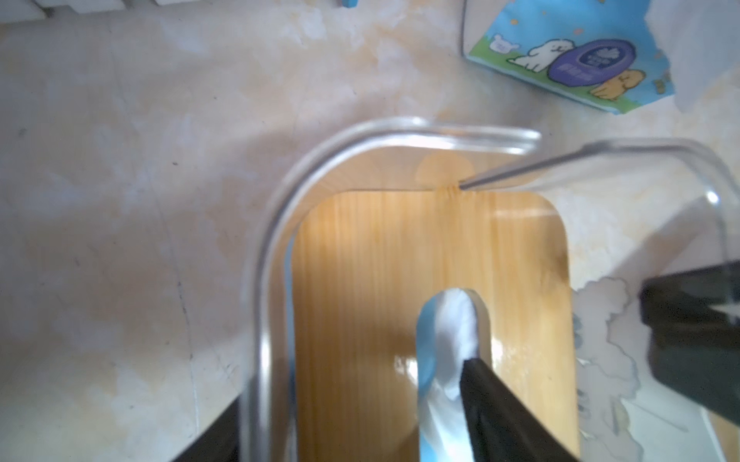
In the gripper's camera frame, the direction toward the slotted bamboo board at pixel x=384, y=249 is up.
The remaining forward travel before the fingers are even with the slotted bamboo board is 0.4 inches.
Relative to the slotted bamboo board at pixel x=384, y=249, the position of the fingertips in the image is lower.
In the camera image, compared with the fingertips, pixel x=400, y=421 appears lower.
